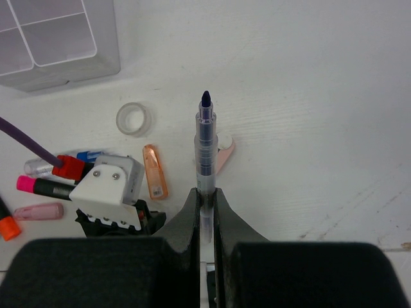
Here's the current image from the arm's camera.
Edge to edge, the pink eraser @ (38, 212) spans 25 millimetres.
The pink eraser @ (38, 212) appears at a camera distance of 405 millimetres.
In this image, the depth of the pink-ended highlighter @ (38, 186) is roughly 404 millimetres.
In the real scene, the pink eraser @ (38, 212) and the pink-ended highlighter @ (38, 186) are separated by 43 millimetres, point to point.
